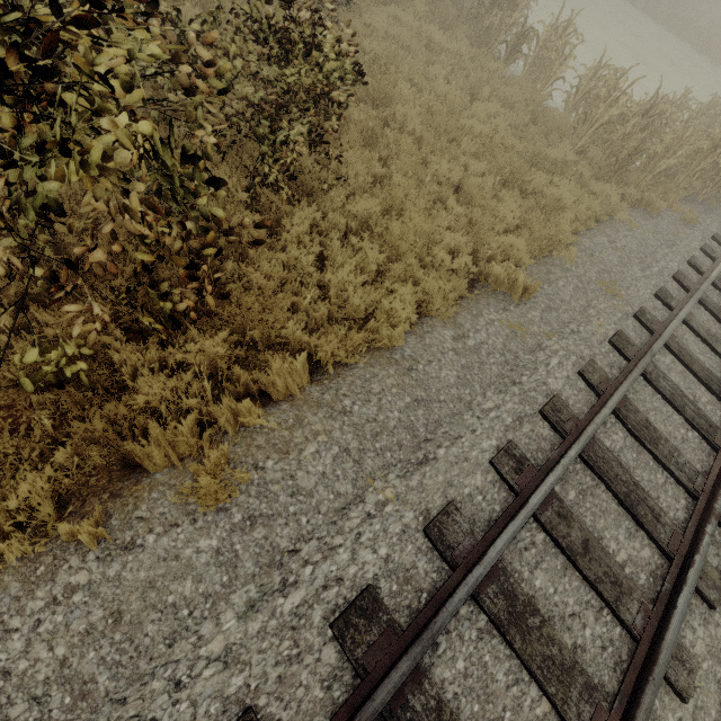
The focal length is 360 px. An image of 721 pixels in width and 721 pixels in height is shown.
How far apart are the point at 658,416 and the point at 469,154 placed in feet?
19.6

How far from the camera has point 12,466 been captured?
278 centimetres

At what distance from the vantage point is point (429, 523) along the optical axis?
3.16 m

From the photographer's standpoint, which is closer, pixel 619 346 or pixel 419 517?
pixel 419 517

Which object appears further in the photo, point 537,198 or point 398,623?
point 537,198

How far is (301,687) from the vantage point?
2.40 meters

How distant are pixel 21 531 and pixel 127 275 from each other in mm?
2378

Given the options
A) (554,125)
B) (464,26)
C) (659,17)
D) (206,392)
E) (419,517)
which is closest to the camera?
(419,517)

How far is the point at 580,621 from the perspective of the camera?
10.5ft

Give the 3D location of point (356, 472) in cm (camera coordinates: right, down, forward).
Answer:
(-4, 105, 336)

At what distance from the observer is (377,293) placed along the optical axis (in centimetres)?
498

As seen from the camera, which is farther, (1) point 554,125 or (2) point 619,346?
(1) point 554,125

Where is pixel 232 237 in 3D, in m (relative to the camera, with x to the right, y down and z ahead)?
(-1.20, -1.15, 3.38)

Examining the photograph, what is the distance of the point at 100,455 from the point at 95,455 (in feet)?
0.23

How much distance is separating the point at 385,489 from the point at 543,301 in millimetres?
3997

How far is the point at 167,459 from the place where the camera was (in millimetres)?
3119

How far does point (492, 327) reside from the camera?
193 inches

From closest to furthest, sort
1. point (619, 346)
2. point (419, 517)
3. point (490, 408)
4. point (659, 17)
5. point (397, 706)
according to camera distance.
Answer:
point (397, 706)
point (419, 517)
point (490, 408)
point (619, 346)
point (659, 17)

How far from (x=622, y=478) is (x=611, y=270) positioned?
167 inches

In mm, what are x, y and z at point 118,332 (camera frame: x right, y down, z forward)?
(-2392, -273, 3568)

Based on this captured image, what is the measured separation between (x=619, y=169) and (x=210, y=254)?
10.1 m

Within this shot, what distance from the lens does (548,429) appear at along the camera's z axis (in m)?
4.14

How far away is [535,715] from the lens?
2748 millimetres
